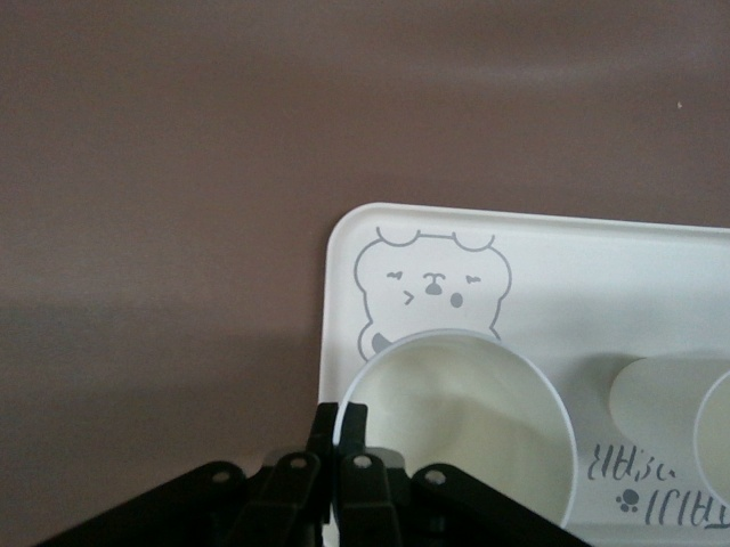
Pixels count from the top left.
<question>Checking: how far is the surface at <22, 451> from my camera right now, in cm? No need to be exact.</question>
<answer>Around 26cm.</answer>
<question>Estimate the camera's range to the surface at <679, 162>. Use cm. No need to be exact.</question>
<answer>Around 31cm.</answer>
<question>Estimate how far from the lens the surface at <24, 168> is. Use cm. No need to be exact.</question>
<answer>Around 27cm.</answer>
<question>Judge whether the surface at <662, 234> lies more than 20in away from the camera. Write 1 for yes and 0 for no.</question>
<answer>0</answer>
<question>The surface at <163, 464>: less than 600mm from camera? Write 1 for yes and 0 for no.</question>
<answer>1</answer>
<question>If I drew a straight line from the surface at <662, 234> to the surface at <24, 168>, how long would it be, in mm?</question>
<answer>Around 416mm.</answer>
